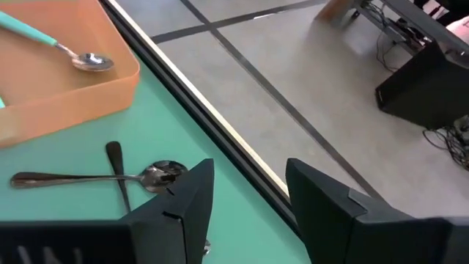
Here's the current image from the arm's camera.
Q: How far must the end effector travel sideways and vertically to aim directly at the mint-teal spoon?
A: It needs 202 millimeters to the left and 30 millimeters up.
Q: Find the left/right offset of the thin dark handle @ (113, 146) relative to the tips of the gripper.
A: It's 155 millimeters to the left.
Q: Forward gap along the tool axis between gripper tips and the thin dark handle @ (113, 146)?
A: 166 millimeters in the pointing direction.
Q: tcp to the mint-teal spoon along the approach axis, how far
A: The mint-teal spoon is 233 millimeters ahead.
